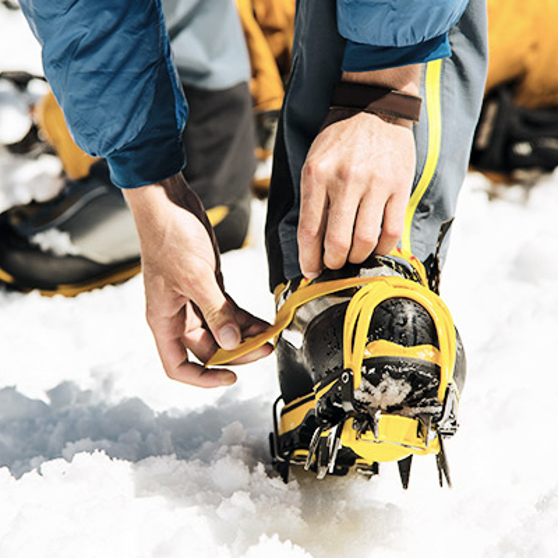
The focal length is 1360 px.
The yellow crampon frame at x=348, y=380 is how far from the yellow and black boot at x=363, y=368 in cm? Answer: 1.5 centimetres
